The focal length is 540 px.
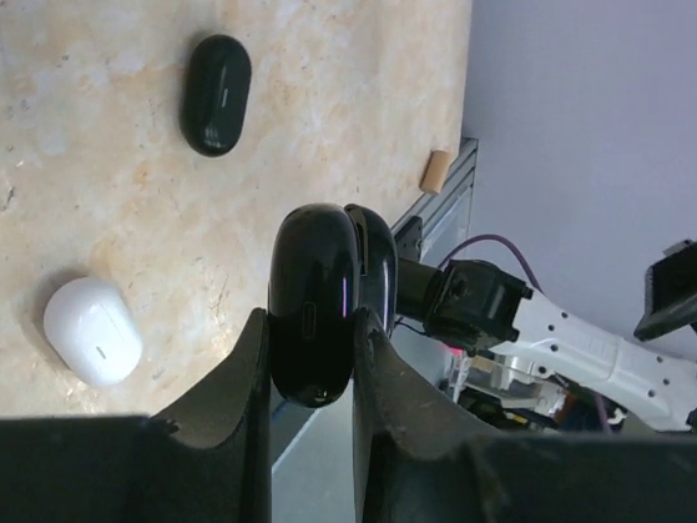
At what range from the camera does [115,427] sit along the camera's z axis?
3.7 cm

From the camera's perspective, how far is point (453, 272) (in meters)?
0.56

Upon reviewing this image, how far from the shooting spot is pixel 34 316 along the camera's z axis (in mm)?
252

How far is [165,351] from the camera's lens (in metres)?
0.34

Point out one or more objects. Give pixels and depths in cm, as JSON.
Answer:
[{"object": "glossy black charging case", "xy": [314, 297], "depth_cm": 12.7}]

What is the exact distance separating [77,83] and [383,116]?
0.33m

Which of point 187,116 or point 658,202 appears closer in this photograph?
point 187,116

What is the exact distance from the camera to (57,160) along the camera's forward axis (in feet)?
0.79

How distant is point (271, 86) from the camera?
361mm

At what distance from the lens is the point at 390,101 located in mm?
528

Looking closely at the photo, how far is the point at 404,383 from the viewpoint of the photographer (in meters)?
0.09

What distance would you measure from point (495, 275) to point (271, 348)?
1.471ft

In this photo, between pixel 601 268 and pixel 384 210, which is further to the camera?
pixel 601 268

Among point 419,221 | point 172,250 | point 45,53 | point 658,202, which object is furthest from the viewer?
point 658,202

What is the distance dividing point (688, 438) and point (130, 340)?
28.2 cm

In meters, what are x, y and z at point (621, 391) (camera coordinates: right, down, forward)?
(0.258, 0.123, 0.525)

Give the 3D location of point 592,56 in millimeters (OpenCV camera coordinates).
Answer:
(298, -250, 669)

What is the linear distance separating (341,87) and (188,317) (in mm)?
222
